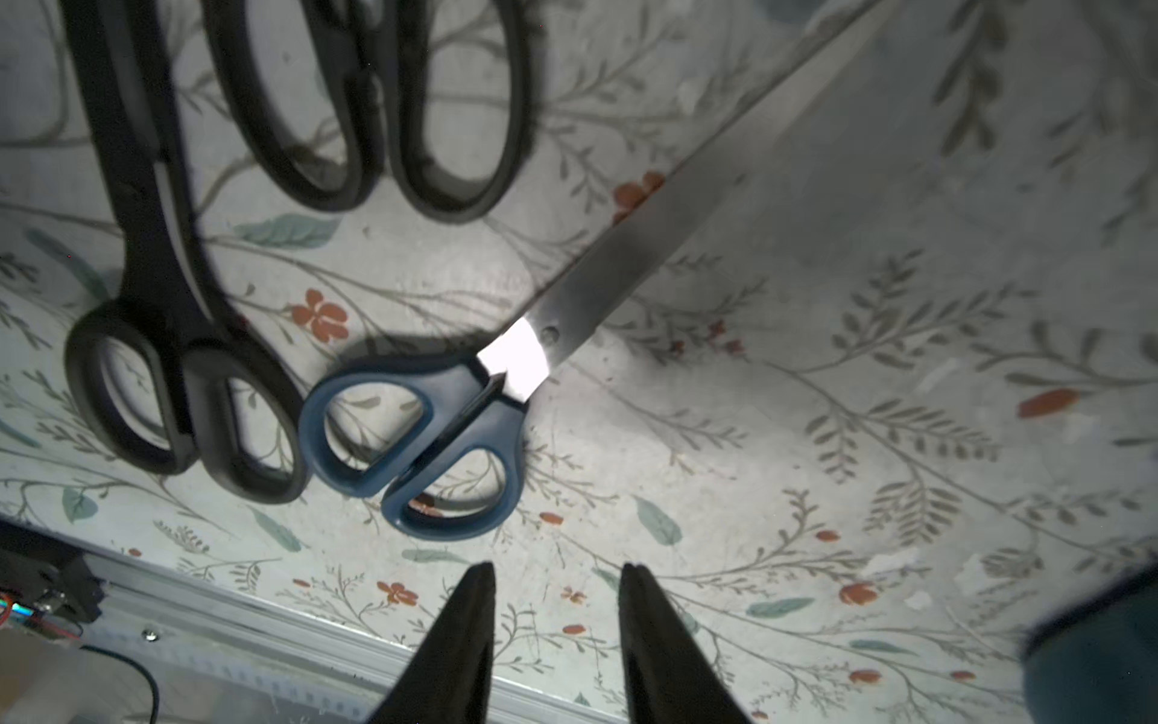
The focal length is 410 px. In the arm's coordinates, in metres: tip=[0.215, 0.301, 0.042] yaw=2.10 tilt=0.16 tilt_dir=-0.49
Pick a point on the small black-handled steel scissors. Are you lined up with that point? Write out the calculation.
Small black-handled steel scissors: pixel (363, 53)
Going straight down, the gripper lands at: (581, 459)
Gap right in the image ≈ -0.044 m
Gap up in the image ≈ 0.097 m
Image right, in the arm's axes = (cos(yaw), sin(yaw)) = (cos(2.10), sin(2.10)) = (-0.505, 0.863)
Image up, in the arm's axes = (-sin(yaw), cos(yaw)) = (-0.863, -0.505)
Move = gap right * image right + gap up * image up = -0.044 * (-0.505, 0.863) + 0.097 * (-0.863, -0.505) = (-0.061, -0.087) m
Target = tip + move = (0.215, 0.301) + (-0.061, -0.087) = (0.154, 0.214) m
Length of the move = sqrt((-0.061)^2 + (-0.087)^2) = 0.106 m
Lined up (within 0.02 m)? 0.106 >= 0.02, so no
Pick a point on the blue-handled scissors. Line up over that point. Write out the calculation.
Blue-handled scissors: pixel (472, 390)
Going straight down, the gripper lands at: (581, 459)
Gap right in the image ≈ -0.030 m
Gap up in the image ≈ 0.027 m
Image right, in the arm's axes = (cos(yaw), sin(yaw)) = (cos(2.10), sin(2.10)) = (-0.505, 0.863)
Image up, in the arm's axes = (-sin(yaw), cos(yaw)) = (-0.863, -0.505)
Move = gap right * image right + gap up * image up = -0.030 * (-0.505, 0.863) + 0.027 * (-0.863, -0.505) = (-0.008, -0.040) m
Target = tip + move = (0.215, 0.301) + (-0.008, -0.040) = (0.207, 0.261) m
Length of the move = sqrt((-0.008)^2 + (-0.040)^2) = 0.041 m
Lined up already (within 0.02 m)? 0.041 >= 0.02, so no
